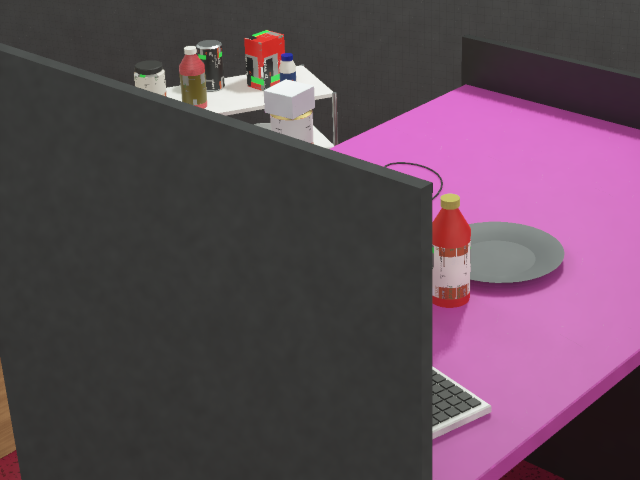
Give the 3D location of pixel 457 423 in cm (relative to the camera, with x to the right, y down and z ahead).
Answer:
(18.6, 24.8, 179.6)

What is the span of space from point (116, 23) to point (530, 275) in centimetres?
325.9

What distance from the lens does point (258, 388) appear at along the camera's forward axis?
5.695ft

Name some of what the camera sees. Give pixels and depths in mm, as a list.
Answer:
- box (289, 99): 2259 mm
- bottle (451, 255): 2047 mm

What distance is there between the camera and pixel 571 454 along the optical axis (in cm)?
316.1

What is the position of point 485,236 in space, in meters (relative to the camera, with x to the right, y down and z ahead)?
(0.285, -0.006, 2.287)

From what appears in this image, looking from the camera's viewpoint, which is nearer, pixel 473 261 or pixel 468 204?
pixel 473 261

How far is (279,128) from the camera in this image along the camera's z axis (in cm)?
229.7

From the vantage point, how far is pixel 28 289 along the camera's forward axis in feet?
6.745

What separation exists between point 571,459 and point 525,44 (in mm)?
1734

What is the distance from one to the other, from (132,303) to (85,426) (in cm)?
32.0

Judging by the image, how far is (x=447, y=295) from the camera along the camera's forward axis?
2080 millimetres

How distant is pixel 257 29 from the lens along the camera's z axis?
15.863 ft

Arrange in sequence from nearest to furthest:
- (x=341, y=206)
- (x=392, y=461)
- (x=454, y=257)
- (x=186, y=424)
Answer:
(x=341, y=206) < (x=392, y=461) < (x=186, y=424) < (x=454, y=257)

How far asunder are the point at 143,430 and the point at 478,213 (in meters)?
0.759

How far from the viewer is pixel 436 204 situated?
242.5 centimetres

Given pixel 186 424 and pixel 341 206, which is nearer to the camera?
pixel 341 206

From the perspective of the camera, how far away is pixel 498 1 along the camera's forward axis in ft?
14.474
